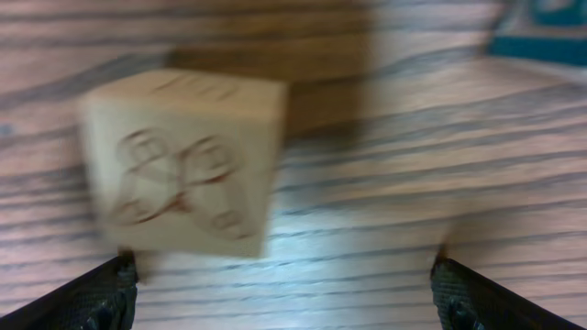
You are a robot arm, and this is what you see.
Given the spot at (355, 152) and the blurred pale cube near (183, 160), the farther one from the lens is the spot at (355, 152).
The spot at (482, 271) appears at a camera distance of 9.6 centimeters.
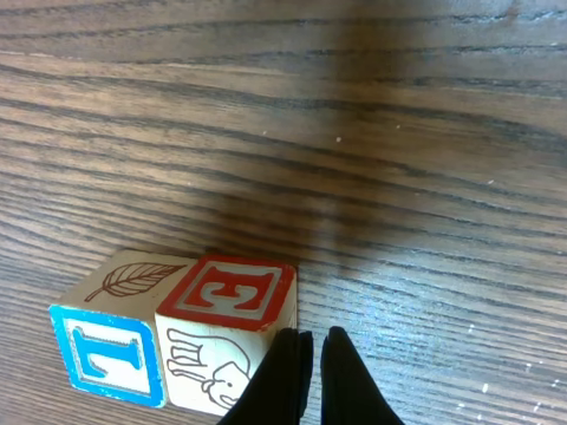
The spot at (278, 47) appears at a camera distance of 9.0 centimeters.
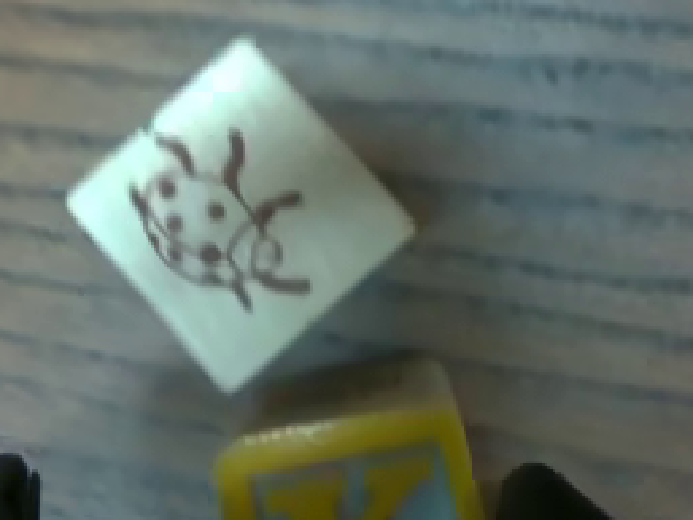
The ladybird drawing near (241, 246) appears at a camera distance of 10.1 centimeters.
